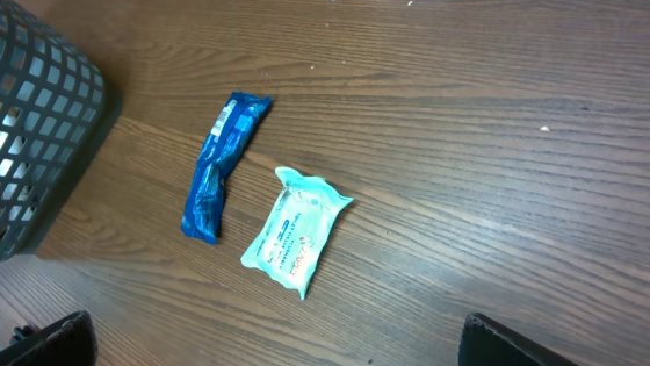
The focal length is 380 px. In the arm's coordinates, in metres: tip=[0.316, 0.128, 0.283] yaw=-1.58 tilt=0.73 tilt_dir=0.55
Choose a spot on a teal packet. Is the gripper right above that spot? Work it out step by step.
Teal packet: pixel (284, 250)
Going straight down, the gripper lands at: (409, 281)
Gap right in the image ≈ -0.119 m
Gap up in the image ≈ 0.030 m
Image right, in the arm's axes = (cos(yaw), sin(yaw)) = (cos(-1.58), sin(-1.58)) = (-0.009, -1.000)
Image up, in the arm's axes = (-sin(yaw), cos(yaw)) = (1.000, -0.009)
Move = gap right · image right + gap up · image up = -0.119 · (-0.009, -1.000) + 0.030 · (1.000, -0.009) = (0.031, 0.119) m
Goal = tip + move = (0.316, 0.128) + (0.031, 0.119) = (0.347, 0.247) m
Length of the move = √(0.031² + 0.119²) = 0.123 m
Lined up (within 0.02 m)? 0.123 ≥ 0.02, so no
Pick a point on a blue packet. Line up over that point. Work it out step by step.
Blue packet: pixel (246, 107)
Going straight down, the gripper lands at: (409, 281)
Gap right in the image ≈ -0.170 m
Gap up in the image ≈ 0.196 m
Image right, in the arm's axes = (cos(yaw), sin(yaw)) = (cos(-1.58), sin(-1.58)) = (-0.009, -1.000)
Image up, in the arm's axes = (-sin(yaw), cos(yaw)) = (1.000, -0.009)
Move = gap right · image right + gap up · image up = -0.170 · (-0.009, -1.000) + 0.196 · (1.000, -0.009) = (0.198, 0.168) m
Goal = tip + move = (0.316, 0.128) + (0.198, 0.168) = (0.514, 0.296) m
Length of the move = √(0.198² + 0.168²) = 0.260 m
Lined up already (within 0.02 m)? 0.260 ≥ 0.02, so no
